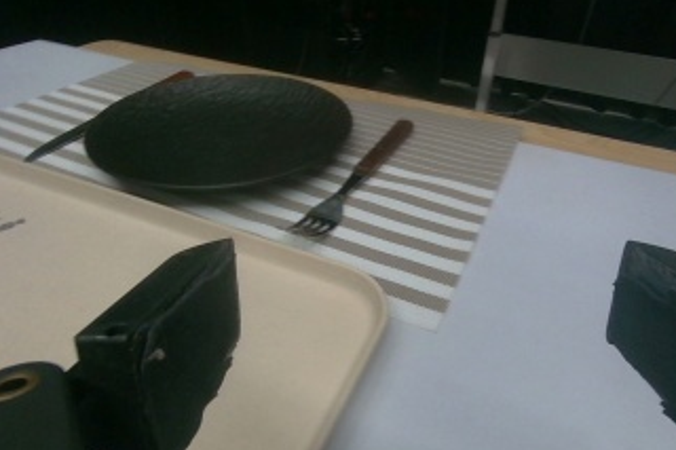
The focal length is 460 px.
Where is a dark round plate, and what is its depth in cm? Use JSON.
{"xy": [214, 132], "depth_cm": 39.2}
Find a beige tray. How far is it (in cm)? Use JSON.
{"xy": [28, 277], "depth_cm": 25.7}
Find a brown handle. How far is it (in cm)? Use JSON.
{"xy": [398, 134], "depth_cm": 40.1}
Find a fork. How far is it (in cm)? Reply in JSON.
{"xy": [320, 220], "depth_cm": 31.1}
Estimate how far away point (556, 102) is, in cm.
201.8
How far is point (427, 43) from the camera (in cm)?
173.0
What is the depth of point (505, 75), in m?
1.668
